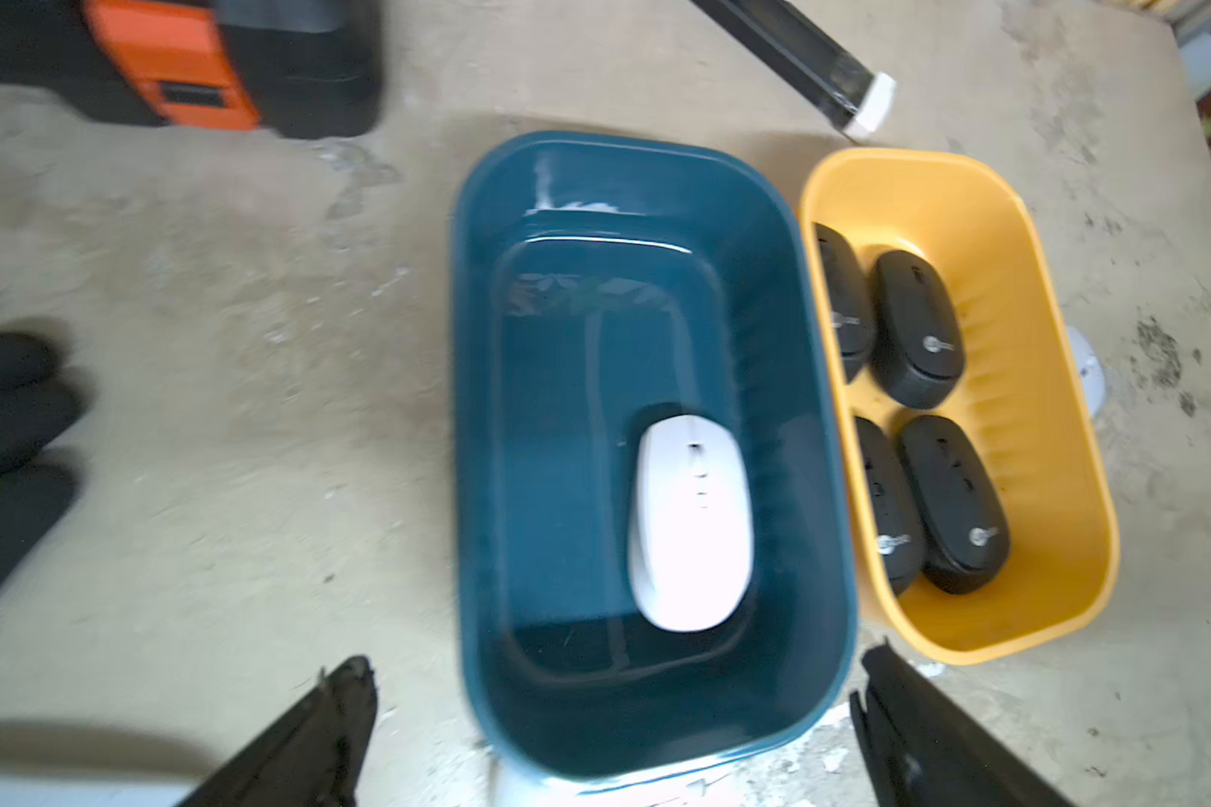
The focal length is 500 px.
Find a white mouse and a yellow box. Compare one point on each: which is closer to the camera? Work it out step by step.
White mouse: at (689, 522), depth ≈ 23.7 cm
Yellow box: at (926, 203), depth ≈ 31.3 cm
Compare the depths: 23.7 < 31.3
Closer: white mouse
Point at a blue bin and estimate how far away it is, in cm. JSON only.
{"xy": [635, 311], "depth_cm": 28.0}
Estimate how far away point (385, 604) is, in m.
0.223
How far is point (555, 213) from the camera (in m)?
0.260
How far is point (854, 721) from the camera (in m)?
0.105
